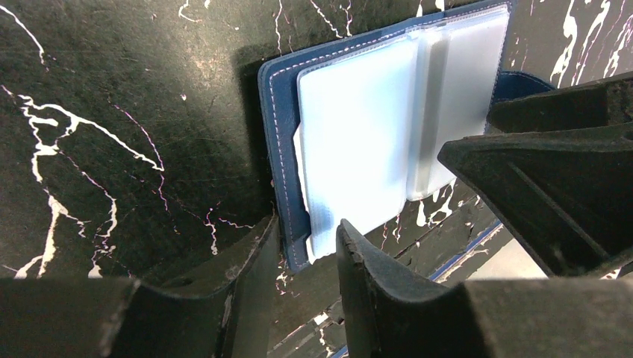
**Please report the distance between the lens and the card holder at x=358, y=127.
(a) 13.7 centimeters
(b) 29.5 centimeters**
a

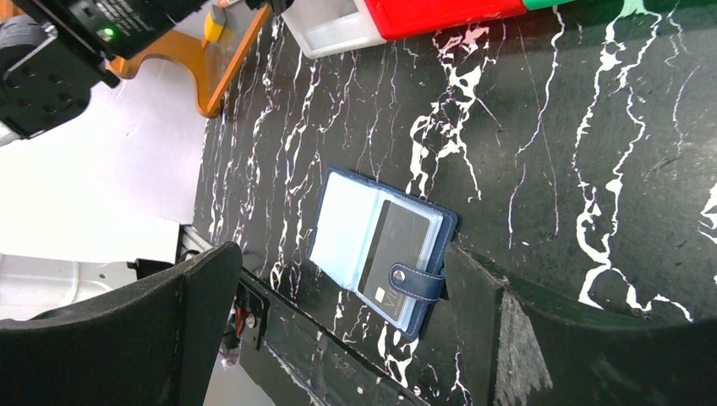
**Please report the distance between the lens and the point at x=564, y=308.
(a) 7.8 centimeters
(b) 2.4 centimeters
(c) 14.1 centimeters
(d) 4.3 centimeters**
a

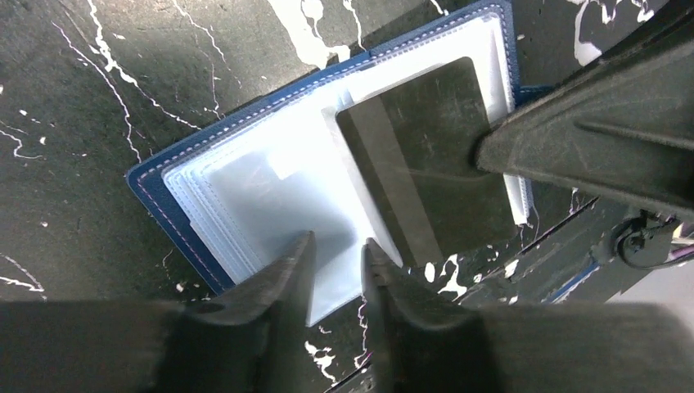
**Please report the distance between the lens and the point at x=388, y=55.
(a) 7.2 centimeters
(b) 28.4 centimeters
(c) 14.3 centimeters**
c

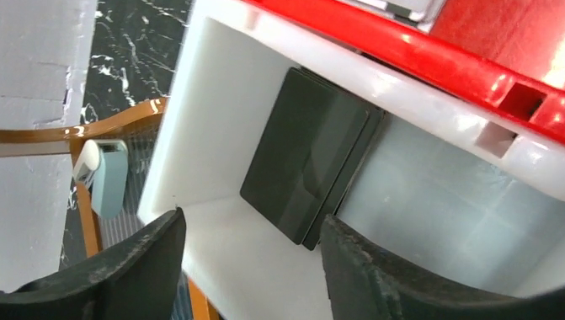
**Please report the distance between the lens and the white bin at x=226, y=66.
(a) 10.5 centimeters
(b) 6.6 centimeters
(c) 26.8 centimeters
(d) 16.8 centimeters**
d

